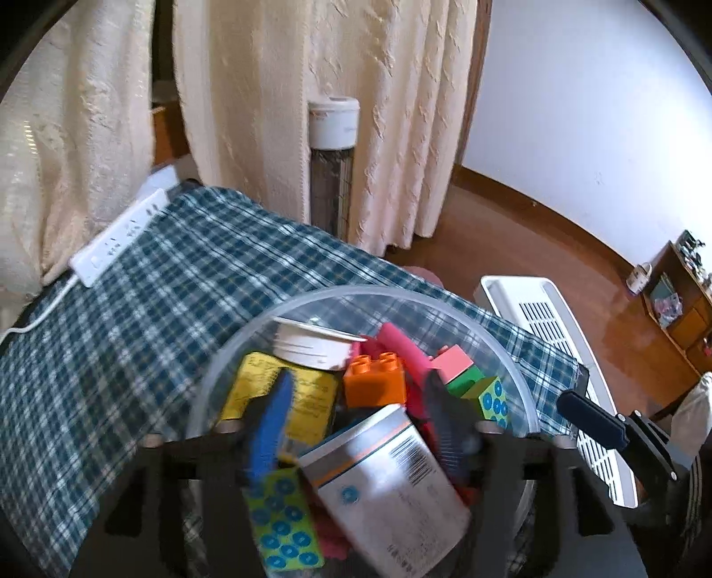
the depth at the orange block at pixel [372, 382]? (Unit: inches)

about 5.6 in

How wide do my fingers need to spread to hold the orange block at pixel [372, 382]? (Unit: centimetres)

about 3.3 cm

